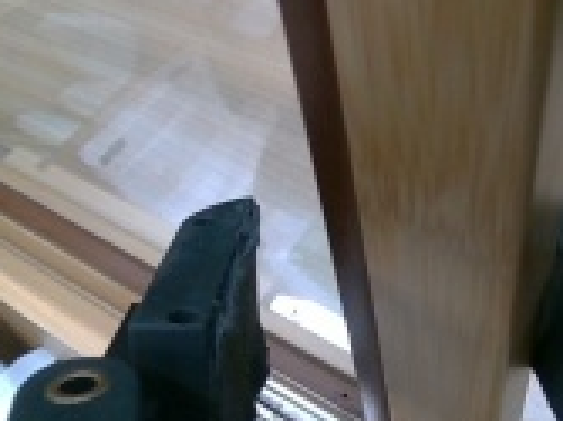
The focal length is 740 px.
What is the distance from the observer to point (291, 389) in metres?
0.151

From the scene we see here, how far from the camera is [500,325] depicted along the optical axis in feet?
0.257

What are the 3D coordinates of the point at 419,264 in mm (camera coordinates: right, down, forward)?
(15, 6, 79)

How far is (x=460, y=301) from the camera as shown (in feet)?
0.261

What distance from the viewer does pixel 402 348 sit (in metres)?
0.092

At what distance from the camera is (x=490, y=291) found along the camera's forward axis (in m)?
0.076

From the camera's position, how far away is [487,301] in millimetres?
77

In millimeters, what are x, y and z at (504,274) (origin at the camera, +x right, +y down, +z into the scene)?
(23, 6, 73)

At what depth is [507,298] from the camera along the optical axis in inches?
2.96

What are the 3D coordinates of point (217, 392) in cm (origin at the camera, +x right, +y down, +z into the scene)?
(-0.6, 1.8, 7.2)

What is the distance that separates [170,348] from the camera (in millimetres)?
71

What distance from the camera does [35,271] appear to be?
19.1 cm
